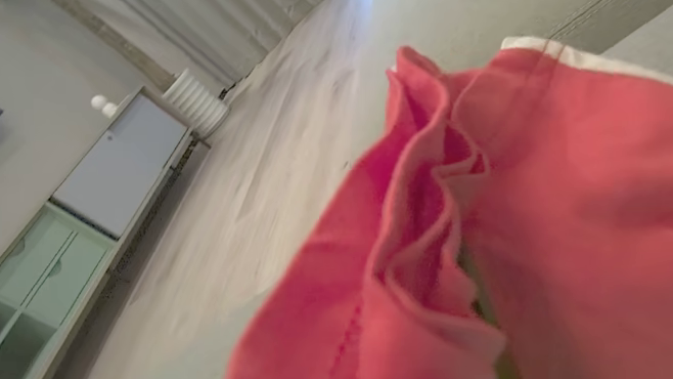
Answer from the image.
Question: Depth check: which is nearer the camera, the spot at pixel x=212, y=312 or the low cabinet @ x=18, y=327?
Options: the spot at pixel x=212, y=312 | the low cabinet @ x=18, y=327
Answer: the spot at pixel x=212, y=312

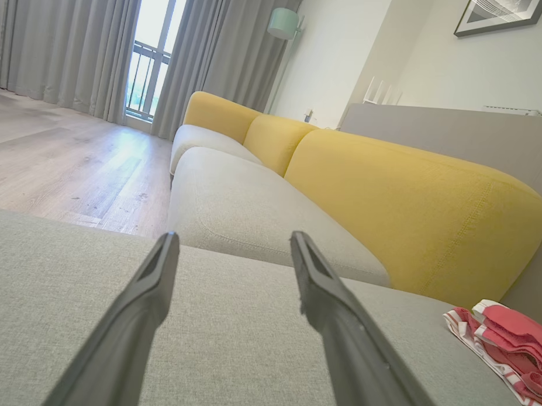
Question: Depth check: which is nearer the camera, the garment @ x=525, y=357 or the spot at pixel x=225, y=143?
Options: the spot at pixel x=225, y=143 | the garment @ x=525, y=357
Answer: the garment @ x=525, y=357

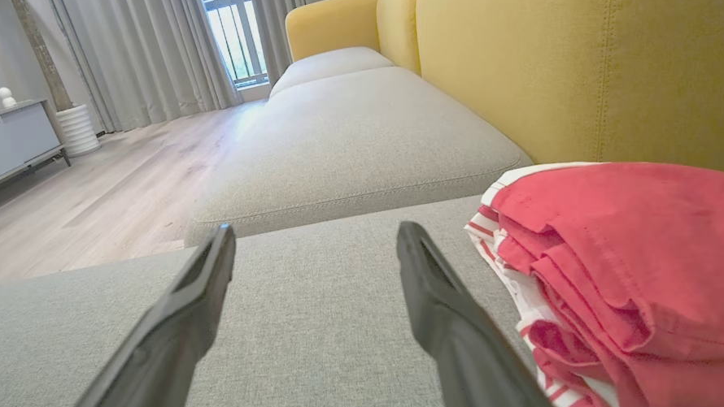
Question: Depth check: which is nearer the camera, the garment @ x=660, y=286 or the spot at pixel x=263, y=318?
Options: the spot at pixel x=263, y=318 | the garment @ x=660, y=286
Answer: the garment @ x=660, y=286

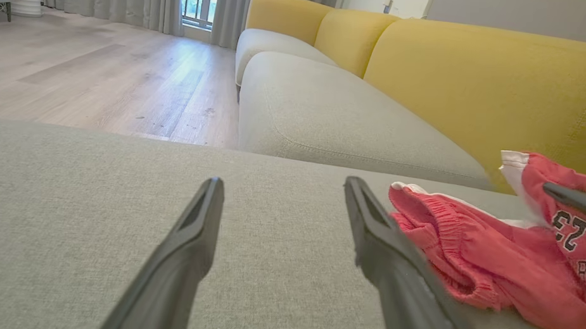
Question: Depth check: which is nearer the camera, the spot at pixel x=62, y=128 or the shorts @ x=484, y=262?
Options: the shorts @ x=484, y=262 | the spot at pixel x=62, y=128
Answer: the shorts @ x=484, y=262

